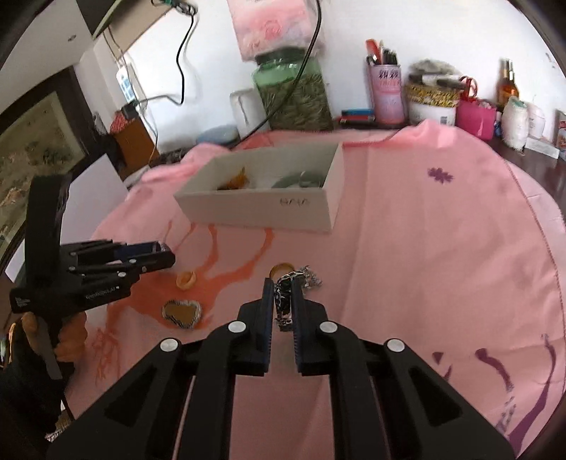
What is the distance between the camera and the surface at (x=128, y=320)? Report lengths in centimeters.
17.3 cm
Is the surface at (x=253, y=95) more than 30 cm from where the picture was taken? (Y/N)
Y
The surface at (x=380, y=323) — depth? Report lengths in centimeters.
12.0 cm
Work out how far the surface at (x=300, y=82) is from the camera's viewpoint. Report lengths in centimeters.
27.5 cm
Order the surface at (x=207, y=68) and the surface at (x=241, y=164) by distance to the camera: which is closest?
the surface at (x=241, y=164)
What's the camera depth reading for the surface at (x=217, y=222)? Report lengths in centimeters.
24.5 cm
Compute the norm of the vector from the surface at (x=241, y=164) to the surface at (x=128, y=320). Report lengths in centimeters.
24.3 cm
